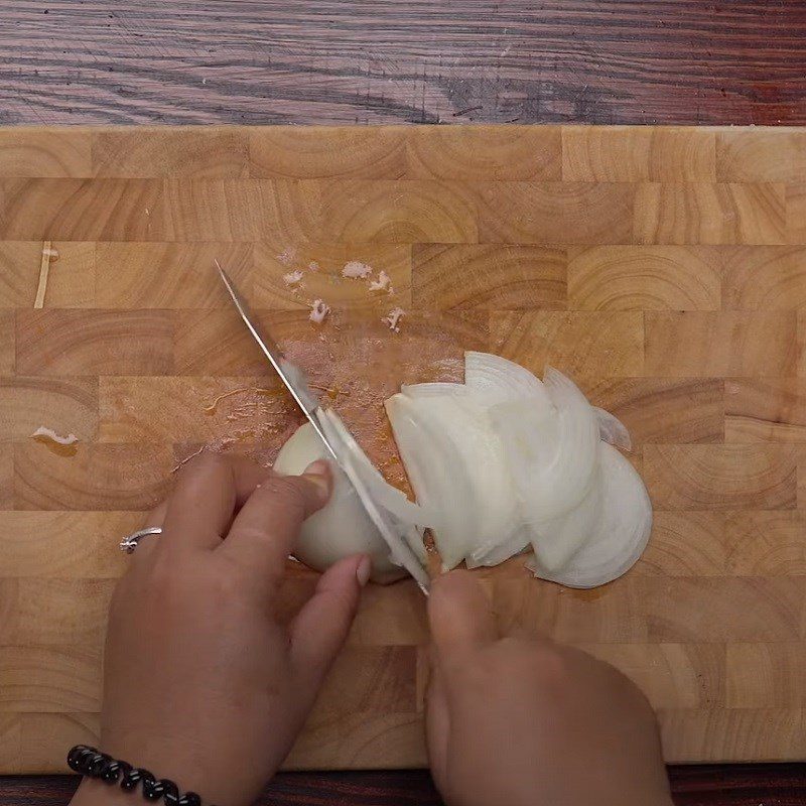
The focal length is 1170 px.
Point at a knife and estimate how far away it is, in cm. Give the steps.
Pixel: (317, 419)
Opposite edges: (215, 262), (426, 594)
Size in pixels = √((426 - 215)² + (594 - 262)²) = 393 px
Physical size ≈ 17.0 cm
Depth = focal length × physical size / size in pixels = 1170 × 17.0 / 393 = 50.6 cm
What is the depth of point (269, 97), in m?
0.534
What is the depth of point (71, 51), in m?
0.533
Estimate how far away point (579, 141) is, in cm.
51.1
